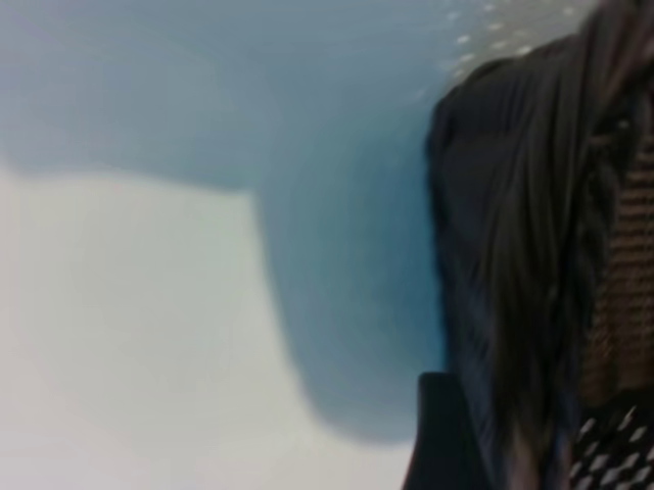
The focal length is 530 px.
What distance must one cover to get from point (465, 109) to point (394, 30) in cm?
3.4

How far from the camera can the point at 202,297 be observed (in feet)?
0.601

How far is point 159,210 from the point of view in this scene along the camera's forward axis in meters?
0.166

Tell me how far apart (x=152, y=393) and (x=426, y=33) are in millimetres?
157

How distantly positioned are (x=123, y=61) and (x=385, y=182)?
92mm

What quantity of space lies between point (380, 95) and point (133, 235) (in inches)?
3.60

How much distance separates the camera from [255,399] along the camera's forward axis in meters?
0.208

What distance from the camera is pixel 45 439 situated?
18.5 centimetres

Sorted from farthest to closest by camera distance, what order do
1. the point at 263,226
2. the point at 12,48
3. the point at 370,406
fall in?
the point at 370,406 > the point at 263,226 > the point at 12,48

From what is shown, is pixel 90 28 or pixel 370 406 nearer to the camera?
pixel 90 28

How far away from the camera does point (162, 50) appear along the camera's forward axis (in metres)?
0.148

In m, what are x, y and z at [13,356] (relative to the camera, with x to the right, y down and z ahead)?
(-0.102, 0.040, 0.170)

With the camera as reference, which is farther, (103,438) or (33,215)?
(103,438)

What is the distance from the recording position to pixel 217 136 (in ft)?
0.533

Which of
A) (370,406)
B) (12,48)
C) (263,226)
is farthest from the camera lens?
(370,406)

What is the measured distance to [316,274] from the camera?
194 millimetres

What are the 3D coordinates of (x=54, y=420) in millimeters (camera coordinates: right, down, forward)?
(-96, 65, 184)

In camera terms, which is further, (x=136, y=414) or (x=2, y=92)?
(x=136, y=414)

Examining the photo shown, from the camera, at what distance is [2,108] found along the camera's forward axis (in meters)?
0.141

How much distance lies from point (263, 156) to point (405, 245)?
66 millimetres

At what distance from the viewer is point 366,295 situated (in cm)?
20.5

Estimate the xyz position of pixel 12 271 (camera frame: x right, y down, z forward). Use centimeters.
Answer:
(-9.6, 1.2, 16.0)

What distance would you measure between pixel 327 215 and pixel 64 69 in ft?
0.297
